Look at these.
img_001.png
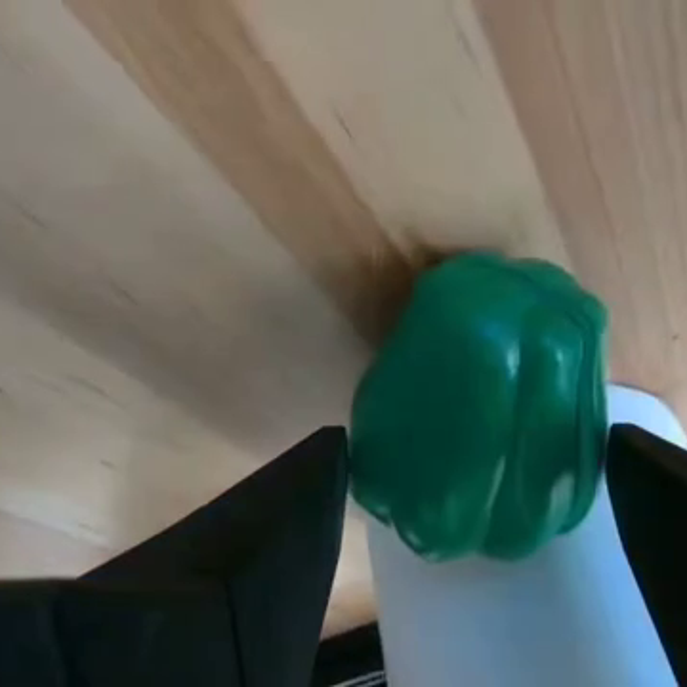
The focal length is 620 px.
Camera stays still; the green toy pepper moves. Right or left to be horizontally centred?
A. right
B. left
B

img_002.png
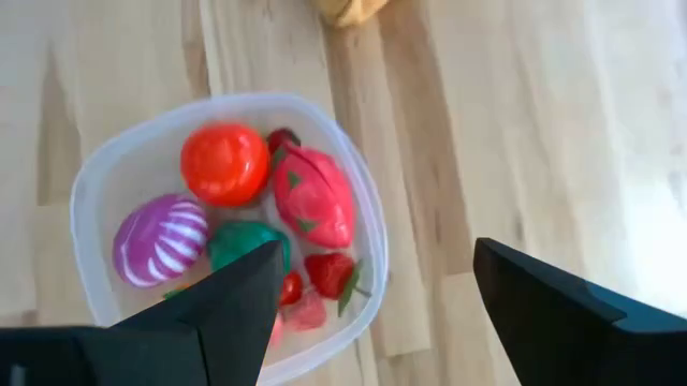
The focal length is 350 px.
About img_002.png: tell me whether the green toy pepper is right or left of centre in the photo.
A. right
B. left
B

